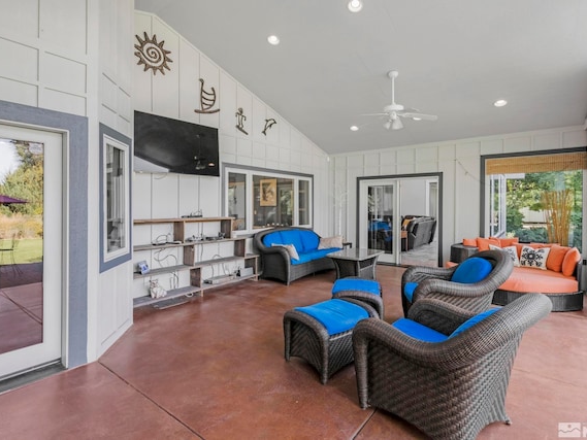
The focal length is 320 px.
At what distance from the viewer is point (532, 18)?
3586mm

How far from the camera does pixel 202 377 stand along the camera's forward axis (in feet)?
8.68

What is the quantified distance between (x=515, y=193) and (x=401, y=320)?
5255 millimetres

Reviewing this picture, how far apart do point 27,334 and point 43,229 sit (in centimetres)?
91

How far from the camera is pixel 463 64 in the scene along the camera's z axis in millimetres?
4508

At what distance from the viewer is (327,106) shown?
20.8ft

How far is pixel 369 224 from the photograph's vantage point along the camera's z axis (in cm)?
830

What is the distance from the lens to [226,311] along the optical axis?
431 cm

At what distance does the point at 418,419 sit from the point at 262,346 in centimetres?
169

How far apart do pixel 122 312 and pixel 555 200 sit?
23.7ft

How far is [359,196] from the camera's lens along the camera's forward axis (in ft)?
27.4

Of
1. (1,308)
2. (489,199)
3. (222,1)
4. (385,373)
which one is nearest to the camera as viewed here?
(385,373)

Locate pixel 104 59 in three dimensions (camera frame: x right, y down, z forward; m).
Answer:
(-1.81, -1.54, 3.05)

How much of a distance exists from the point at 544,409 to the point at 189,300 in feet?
13.9

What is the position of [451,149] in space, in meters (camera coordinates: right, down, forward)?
(3.41, -1.51, 6.93)

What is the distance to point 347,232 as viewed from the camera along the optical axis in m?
8.59

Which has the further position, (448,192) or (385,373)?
(448,192)

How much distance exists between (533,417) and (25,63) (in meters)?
4.53

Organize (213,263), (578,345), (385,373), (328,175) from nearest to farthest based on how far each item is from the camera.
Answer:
(385,373)
(578,345)
(213,263)
(328,175)

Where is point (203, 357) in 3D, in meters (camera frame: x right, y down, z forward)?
(-0.85, 1.30, 3.01)

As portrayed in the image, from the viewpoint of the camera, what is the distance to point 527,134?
6103mm

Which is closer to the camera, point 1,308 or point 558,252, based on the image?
point 1,308

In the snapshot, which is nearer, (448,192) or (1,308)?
(1,308)
